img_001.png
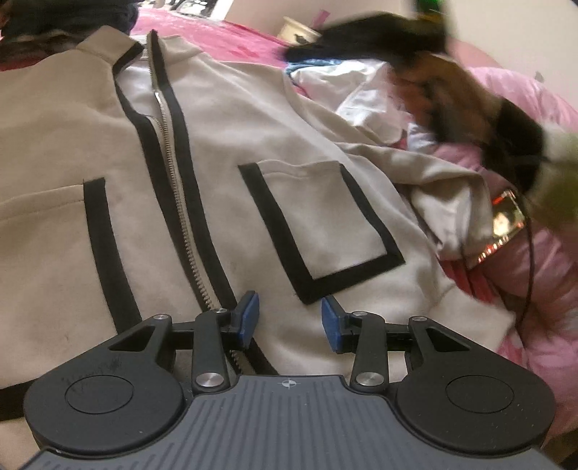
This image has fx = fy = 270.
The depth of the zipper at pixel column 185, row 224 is 16.1 centimetres.
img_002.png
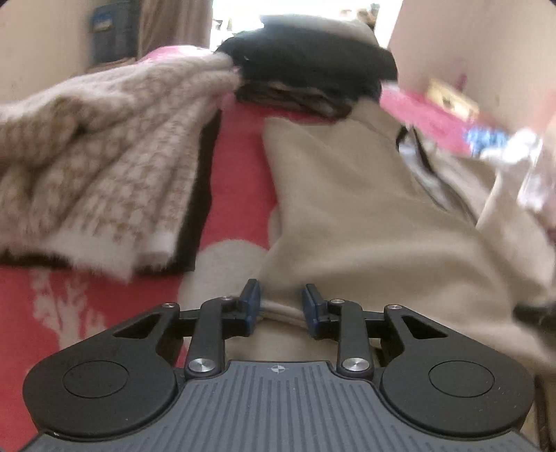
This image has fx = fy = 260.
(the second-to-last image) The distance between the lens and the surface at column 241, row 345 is 9.7 centimetres.
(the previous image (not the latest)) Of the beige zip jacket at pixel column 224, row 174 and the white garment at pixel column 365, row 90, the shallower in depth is the beige zip jacket.
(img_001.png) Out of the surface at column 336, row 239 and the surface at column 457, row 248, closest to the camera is the surface at column 336, row 239.
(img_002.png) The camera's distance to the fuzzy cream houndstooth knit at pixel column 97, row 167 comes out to 12.2 centimetres.
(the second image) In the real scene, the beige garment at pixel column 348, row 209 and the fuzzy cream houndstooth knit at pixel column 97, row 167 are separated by 17.4 centimetres, point to point.
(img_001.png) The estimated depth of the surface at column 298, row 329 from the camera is 15.9 centimetres.
